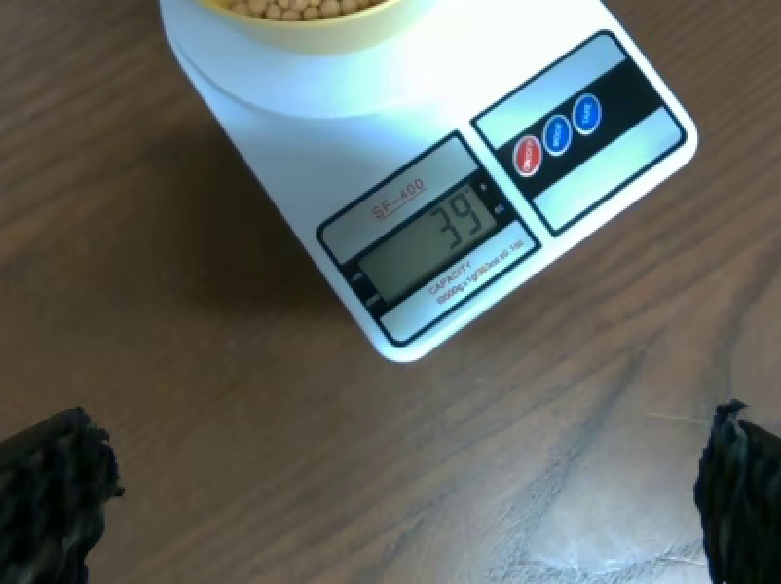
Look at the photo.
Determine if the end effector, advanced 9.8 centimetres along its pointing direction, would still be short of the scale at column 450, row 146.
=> Yes.
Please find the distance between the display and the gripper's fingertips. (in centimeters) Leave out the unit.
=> 15
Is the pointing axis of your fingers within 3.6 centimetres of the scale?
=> Yes.
